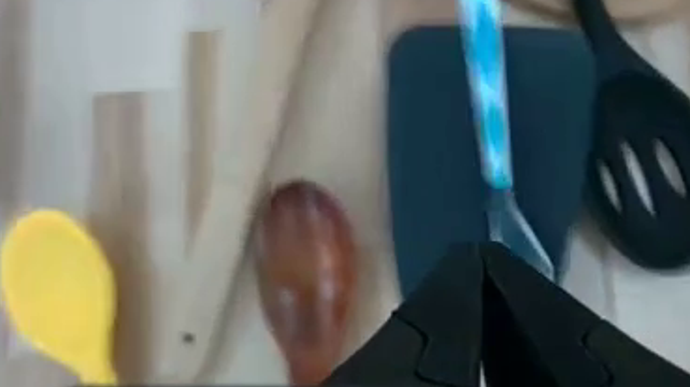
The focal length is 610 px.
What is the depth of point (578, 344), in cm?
6.7
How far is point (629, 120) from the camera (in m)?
0.243
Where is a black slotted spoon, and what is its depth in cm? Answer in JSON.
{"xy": [664, 230], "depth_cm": 23.7}
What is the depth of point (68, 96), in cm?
27.2
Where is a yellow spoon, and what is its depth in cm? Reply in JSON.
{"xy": [57, 290], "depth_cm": 24.5}
